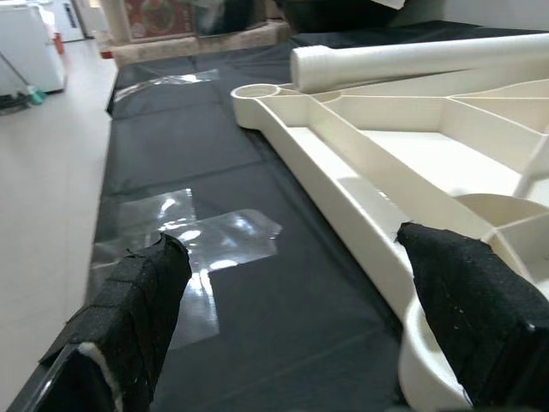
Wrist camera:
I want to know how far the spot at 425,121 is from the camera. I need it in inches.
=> The camera is separated from the spot at 425,121 by 14.2 in.
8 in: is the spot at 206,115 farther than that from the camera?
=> Yes
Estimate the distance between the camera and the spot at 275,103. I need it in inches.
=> By my estimate, the spot at 275,103 is 15.5 in from the camera.
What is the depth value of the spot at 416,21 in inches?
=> From the viewpoint of this photo, the spot at 416,21 is 36.6 in away.
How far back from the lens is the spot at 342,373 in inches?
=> The spot at 342,373 sits 6.5 in from the camera.
